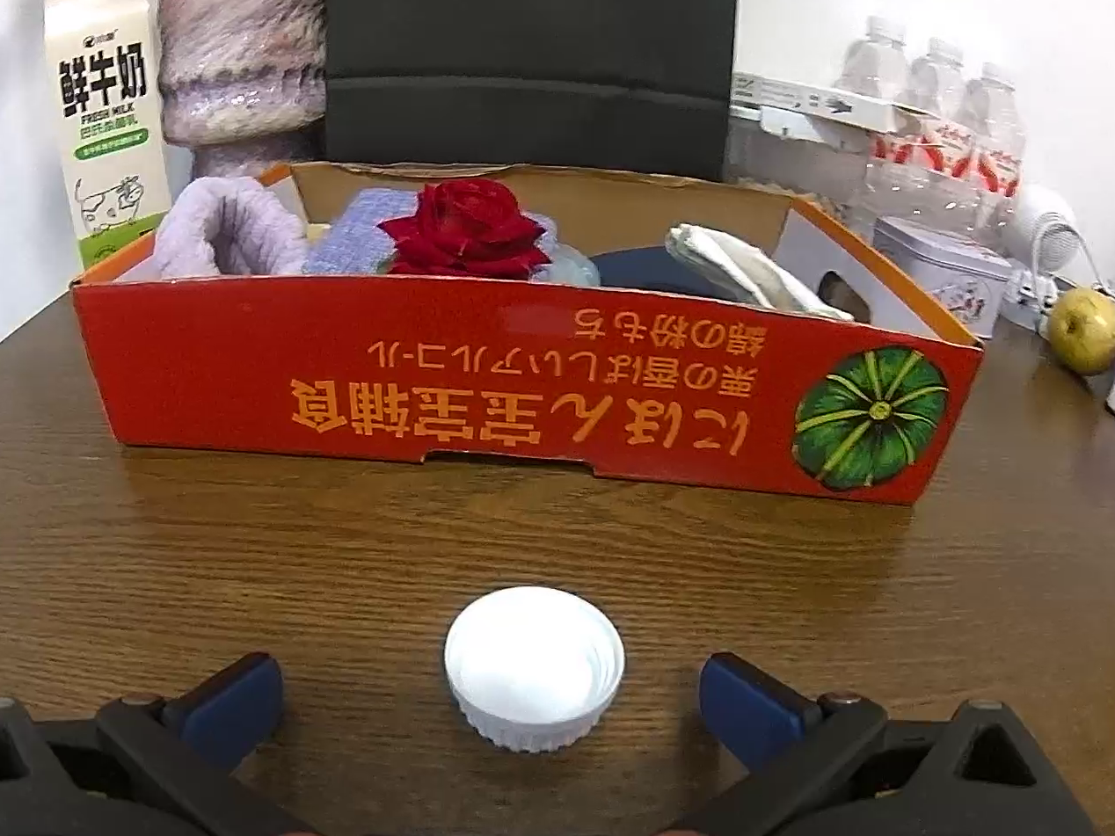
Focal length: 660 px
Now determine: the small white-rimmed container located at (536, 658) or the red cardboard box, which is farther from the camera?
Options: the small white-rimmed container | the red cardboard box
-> the red cardboard box
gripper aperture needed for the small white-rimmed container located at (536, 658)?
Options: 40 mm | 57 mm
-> 40 mm
